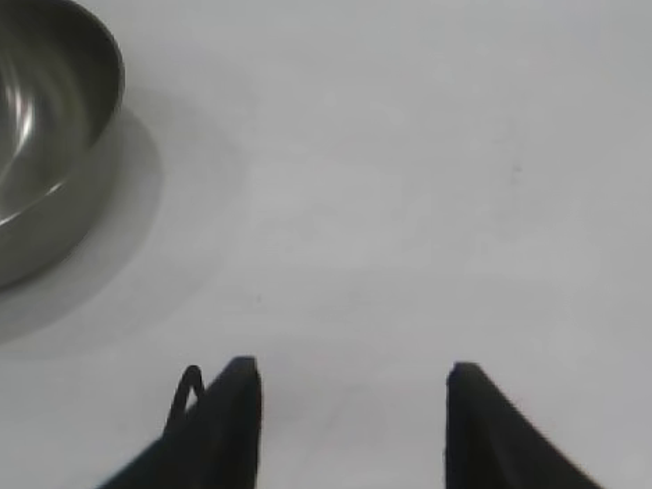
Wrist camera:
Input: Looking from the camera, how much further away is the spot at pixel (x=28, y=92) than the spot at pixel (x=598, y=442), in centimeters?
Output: roughly 11.0 centimetres
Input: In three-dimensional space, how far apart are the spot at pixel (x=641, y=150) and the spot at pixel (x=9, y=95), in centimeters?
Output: roughly 37.4 centimetres
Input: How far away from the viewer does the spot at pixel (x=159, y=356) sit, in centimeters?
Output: roughly 34.8 centimetres
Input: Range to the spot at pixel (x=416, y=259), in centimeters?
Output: roughly 37.8 centimetres
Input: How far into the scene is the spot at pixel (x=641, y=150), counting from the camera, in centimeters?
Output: roughly 42.0 centimetres
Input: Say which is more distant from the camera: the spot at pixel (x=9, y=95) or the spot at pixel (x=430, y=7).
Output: the spot at pixel (x=430, y=7)
